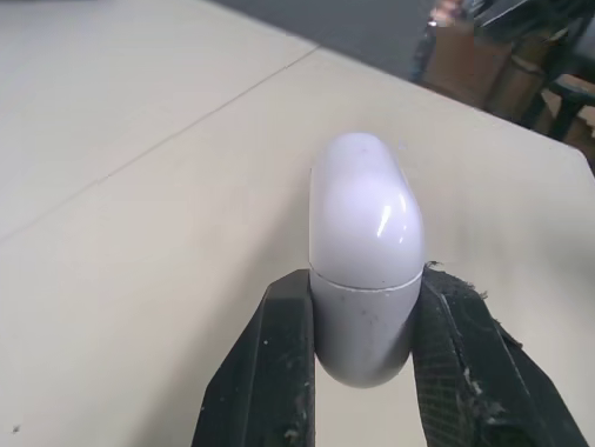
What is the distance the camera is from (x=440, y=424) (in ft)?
0.220

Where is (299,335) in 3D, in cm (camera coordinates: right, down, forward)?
(0.0, 1.7, 6.8)

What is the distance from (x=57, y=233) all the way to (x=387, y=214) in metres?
0.217

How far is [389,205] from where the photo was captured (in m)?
0.077

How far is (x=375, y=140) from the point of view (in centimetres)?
9.8

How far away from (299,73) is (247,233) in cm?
32.2

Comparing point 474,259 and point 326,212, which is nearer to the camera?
point 326,212

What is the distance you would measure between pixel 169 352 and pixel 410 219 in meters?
0.155

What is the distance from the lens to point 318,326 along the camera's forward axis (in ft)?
0.273

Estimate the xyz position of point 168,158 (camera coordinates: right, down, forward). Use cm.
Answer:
(-8.9, -4.5, 32.9)

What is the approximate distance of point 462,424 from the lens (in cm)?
6.0

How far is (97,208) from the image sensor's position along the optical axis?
26.7cm

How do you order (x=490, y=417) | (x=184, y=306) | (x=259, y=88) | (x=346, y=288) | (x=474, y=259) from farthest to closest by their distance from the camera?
(x=259, y=88) → (x=474, y=259) → (x=184, y=306) → (x=346, y=288) → (x=490, y=417)

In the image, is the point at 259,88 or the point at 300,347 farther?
the point at 259,88

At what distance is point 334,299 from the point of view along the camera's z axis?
0.254 ft

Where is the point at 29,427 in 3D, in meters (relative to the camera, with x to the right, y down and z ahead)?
(-0.093, 0.071, 0.164)

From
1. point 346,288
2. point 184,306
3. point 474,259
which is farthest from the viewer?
point 474,259

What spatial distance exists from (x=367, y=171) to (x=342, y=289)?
22mm

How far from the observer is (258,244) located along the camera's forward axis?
0.279 metres

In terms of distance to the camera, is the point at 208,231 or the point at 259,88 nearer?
the point at 208,231

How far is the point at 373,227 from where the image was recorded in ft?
0.244

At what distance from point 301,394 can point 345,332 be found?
0.065ft
